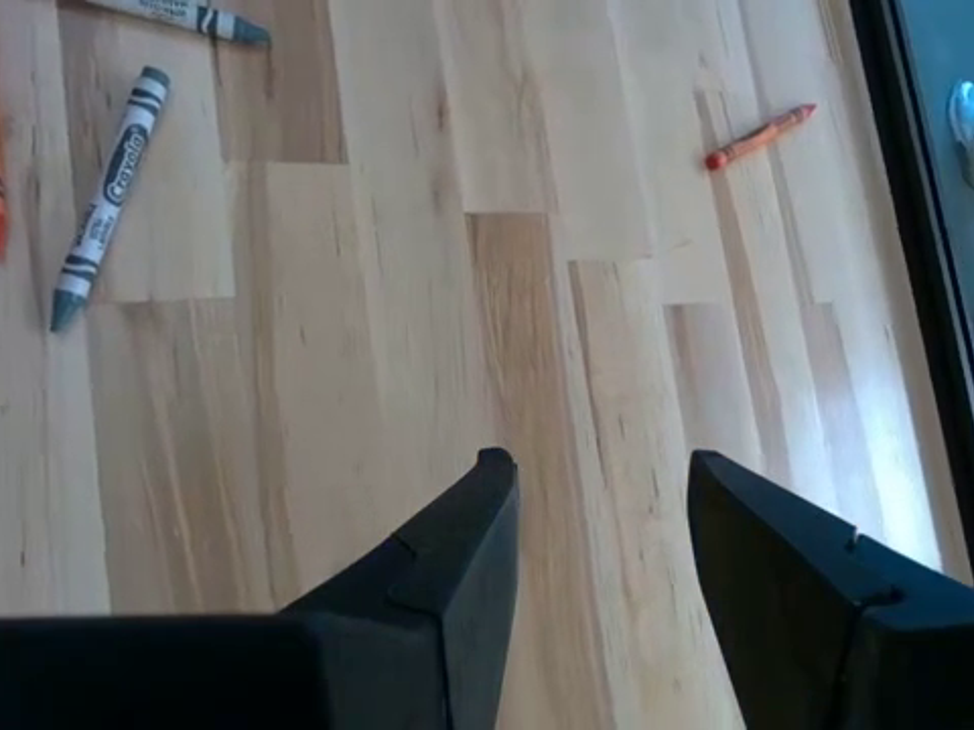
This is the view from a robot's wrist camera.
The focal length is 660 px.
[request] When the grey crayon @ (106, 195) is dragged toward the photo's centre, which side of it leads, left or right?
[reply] right
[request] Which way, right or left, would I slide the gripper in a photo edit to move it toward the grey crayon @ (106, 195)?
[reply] left
